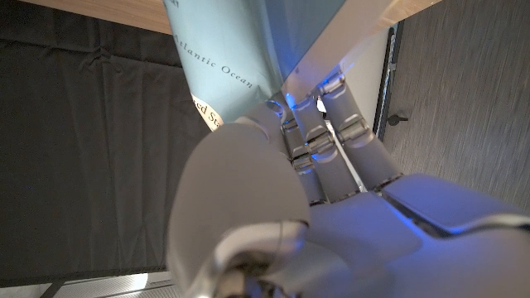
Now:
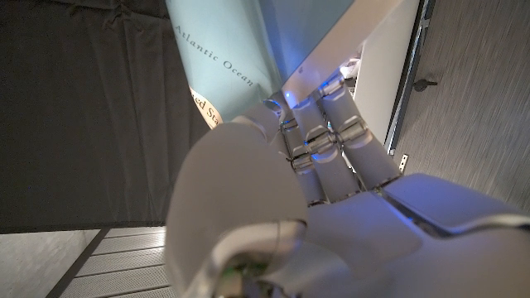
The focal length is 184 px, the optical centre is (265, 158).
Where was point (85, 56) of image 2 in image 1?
[57, 96]
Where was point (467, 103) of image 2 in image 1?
[435, 138]
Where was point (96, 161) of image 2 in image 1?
[58, 204]
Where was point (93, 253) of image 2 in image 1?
out of view
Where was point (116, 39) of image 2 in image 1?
[93, 79]
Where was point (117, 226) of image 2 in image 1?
[75, 277]
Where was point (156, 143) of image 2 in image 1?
[129, 183]
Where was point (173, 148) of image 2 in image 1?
[148, 187]
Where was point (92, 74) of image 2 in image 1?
[62, 113]
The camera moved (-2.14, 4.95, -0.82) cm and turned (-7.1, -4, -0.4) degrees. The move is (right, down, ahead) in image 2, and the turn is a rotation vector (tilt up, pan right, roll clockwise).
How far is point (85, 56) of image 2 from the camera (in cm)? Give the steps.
In image 1: (57, 96)
Lens distortion: small, but non-square pixels can throw off triangulation
Depth by eye ≈ 59.6 cm
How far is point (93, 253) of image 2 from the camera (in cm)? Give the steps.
In image 1: out of view, so can't triangulate
Depth by eye ≈ 157.3 cm
